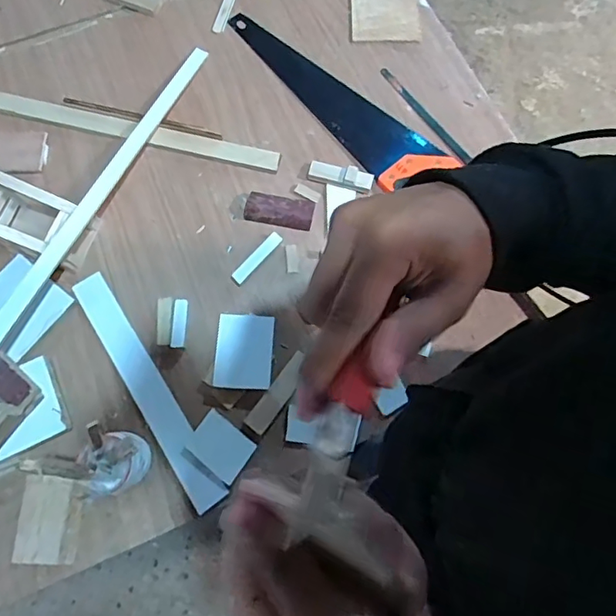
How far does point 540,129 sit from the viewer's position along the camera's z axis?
5.340 feet

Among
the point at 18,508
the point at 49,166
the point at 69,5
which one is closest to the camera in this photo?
the point at 18,508

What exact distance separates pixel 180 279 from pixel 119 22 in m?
0.484

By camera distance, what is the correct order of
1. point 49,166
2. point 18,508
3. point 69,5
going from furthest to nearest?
point 69,5, point 49,166, point 18,508

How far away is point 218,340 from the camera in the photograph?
0.717 meters

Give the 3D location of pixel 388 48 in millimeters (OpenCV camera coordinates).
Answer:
(136, -441, 824)

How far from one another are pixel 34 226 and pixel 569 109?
1.639m

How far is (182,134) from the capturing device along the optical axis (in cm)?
76.6

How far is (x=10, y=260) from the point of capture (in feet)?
2.411

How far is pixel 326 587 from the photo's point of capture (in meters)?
0.228

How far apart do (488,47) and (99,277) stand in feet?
5.054

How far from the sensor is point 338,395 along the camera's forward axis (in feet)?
0.770

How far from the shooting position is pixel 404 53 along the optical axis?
82.5cm

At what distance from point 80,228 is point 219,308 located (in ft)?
0.716

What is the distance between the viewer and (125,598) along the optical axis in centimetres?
137.2

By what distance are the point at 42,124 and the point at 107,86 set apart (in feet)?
0.390

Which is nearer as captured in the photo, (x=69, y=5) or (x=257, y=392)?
(x=257, y=392)

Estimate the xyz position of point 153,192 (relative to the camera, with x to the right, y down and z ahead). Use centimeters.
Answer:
(-23.4, -17.8, 76.3)

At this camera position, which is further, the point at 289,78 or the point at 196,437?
the point at 289,78

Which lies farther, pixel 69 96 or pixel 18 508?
pixel 69 96

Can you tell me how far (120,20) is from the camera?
2.707ft

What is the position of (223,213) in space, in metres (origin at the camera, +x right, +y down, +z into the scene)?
(-0.129, -0.146, 0.769)

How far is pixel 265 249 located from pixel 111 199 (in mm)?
243
